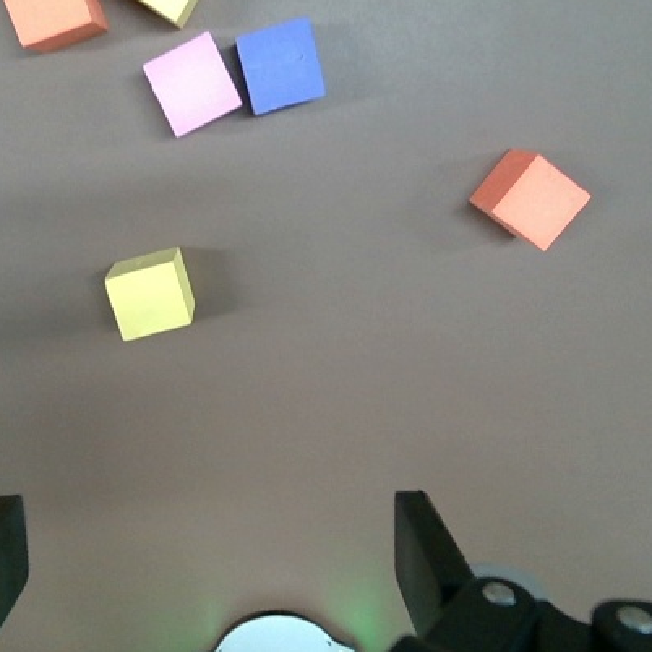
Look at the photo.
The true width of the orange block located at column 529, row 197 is 8.0 centimeters.
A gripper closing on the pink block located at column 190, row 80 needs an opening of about 5.7 centimeters.
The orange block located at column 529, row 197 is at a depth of 52.5 centimeters.
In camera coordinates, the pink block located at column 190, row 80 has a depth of 49.1 centimeters.
